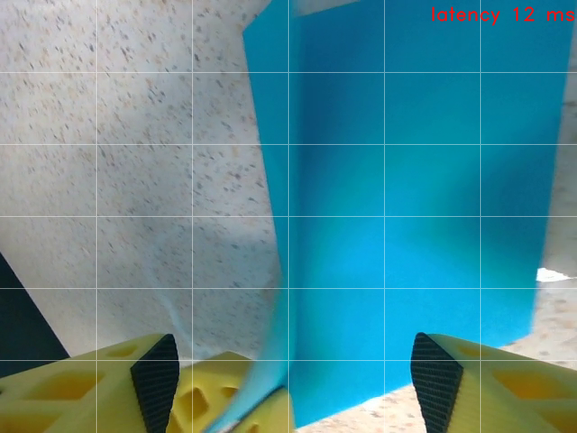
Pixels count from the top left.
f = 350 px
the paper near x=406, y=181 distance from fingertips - 2.4 inches
